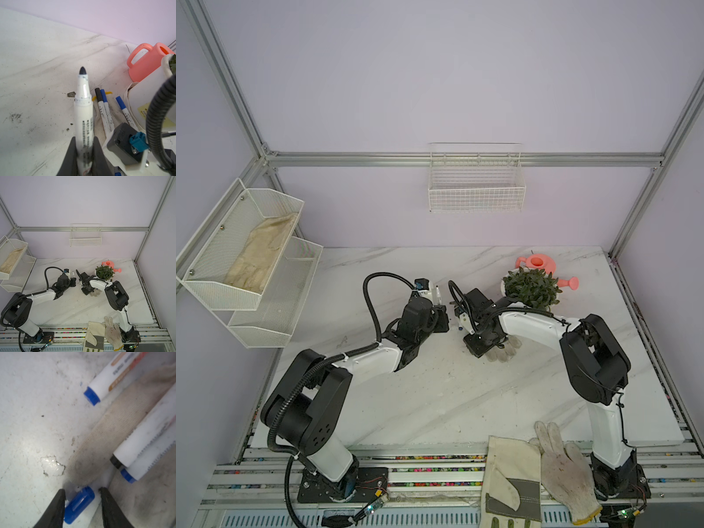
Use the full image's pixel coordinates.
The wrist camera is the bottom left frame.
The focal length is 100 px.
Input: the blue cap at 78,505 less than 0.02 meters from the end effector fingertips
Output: yes
